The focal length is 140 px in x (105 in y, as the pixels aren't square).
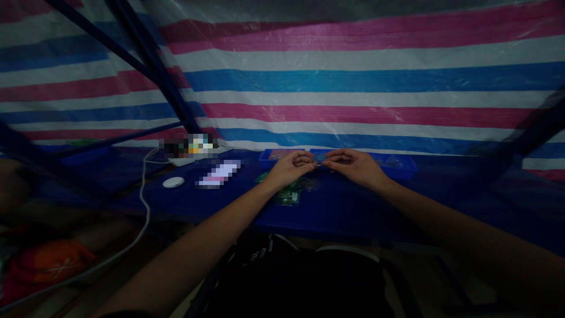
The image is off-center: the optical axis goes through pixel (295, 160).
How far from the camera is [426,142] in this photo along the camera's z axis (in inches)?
20.80

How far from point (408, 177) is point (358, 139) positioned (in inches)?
10.25

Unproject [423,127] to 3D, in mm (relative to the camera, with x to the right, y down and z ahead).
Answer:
(463, -159, 518)

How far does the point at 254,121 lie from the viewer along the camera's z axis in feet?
1.88

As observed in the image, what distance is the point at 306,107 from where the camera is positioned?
1.672 feet

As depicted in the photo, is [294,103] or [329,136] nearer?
[294,103]

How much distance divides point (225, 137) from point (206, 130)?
8.1cm

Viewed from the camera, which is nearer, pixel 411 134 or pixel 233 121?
pixel 411 134

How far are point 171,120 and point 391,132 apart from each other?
0.94m

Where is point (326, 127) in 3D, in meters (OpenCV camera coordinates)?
(0.121, -0.170, 0.546)

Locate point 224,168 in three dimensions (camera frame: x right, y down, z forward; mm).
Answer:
(-225, 32, 458)

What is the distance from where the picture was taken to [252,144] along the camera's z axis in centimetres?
66.0

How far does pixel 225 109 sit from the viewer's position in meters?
0.57

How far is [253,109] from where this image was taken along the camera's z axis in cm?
51.3

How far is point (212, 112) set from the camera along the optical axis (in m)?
0.60

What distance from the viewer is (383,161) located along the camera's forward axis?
0.42 metres

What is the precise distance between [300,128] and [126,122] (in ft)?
2.74

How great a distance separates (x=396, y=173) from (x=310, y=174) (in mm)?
225

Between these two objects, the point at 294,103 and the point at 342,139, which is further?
the point at 342,139

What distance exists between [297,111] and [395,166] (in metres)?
0.40

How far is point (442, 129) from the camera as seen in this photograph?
51.8cm
